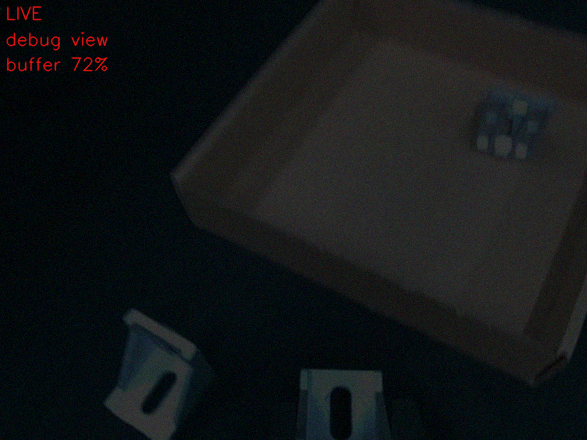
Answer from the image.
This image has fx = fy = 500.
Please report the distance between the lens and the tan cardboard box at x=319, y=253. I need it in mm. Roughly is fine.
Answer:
Approximately 234 millimeters.
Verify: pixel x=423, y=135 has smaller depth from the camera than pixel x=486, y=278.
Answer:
no
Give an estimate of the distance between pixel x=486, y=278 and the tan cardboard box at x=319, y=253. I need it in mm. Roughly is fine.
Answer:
Close to 93 millimeters.
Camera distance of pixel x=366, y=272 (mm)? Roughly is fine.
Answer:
I'd estimate 224 millimeters.
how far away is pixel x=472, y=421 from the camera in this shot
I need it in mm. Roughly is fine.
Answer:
I'd say 218 millimeters.
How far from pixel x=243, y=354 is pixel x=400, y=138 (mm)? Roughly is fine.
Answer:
Roughly 164 millimeters.
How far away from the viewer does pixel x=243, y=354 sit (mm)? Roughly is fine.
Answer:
242 millimeters, roughly.
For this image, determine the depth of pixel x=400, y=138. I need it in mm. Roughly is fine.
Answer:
The depth is 312 millimeters.
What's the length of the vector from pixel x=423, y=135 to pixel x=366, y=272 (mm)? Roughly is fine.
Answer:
127 millimeters or so.
